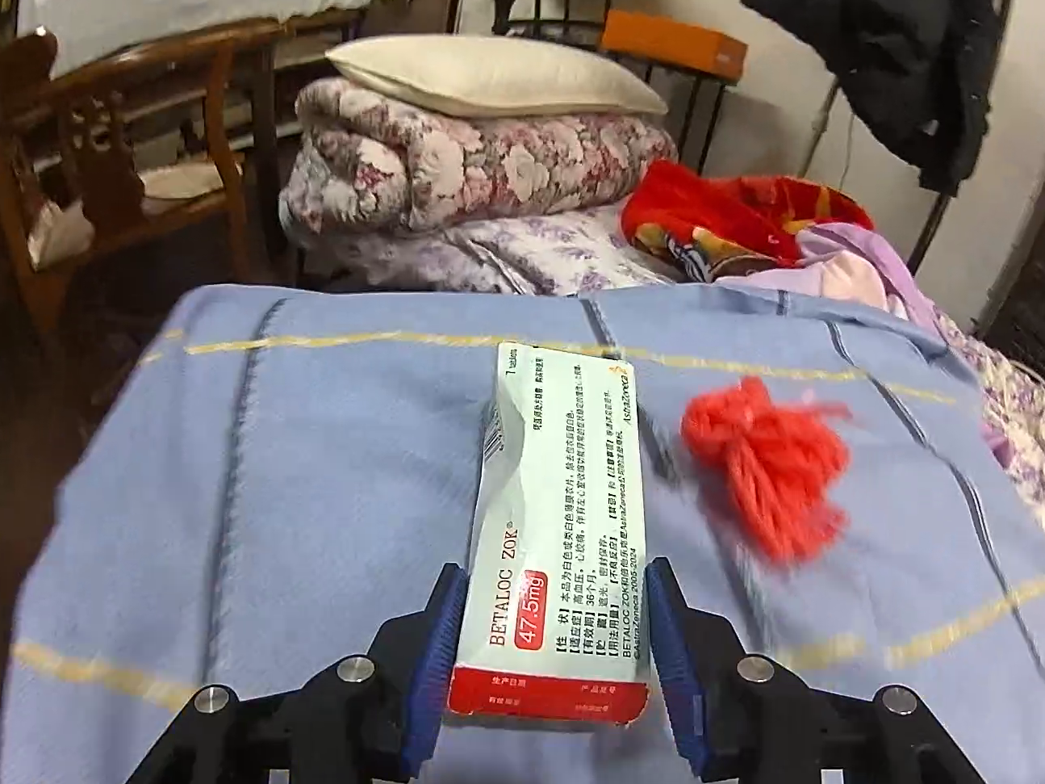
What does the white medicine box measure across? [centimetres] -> 4.2
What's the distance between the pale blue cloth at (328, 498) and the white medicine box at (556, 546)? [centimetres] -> 8.0
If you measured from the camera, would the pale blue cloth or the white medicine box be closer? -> white medicine box
